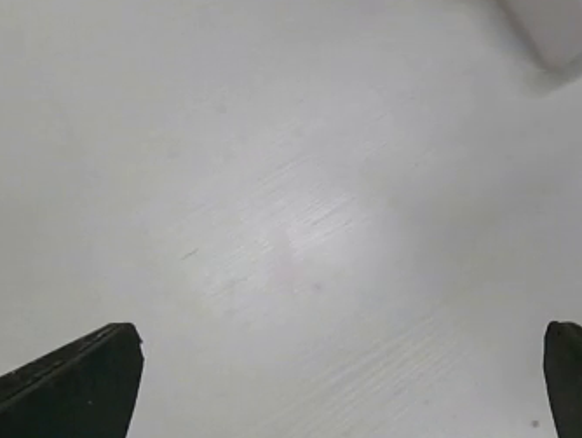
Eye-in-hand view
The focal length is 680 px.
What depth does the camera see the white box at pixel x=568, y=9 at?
460 millimeters

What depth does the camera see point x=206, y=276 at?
430 millimeters

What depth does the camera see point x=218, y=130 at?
455 millimeters

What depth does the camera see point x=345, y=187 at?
459 millimeters

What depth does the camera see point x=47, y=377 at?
114 millimeters

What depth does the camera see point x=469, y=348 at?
445 millimeters

